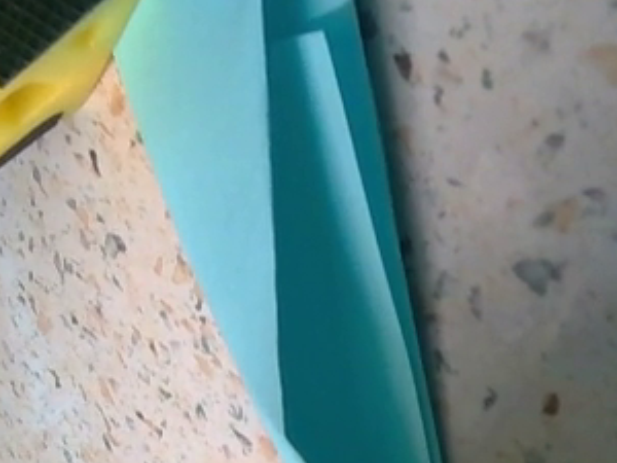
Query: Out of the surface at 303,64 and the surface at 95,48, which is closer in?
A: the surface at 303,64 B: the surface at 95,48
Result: A: the surface at 303,64
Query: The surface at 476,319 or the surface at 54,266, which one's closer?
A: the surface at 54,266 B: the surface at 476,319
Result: B: the surface at 476,319
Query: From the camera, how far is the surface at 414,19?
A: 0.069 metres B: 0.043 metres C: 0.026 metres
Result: A: 0.069 metres
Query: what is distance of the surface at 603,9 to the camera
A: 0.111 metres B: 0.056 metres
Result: B: 0.056 metres
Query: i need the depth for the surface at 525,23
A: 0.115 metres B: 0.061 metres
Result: B: 0.061 metres
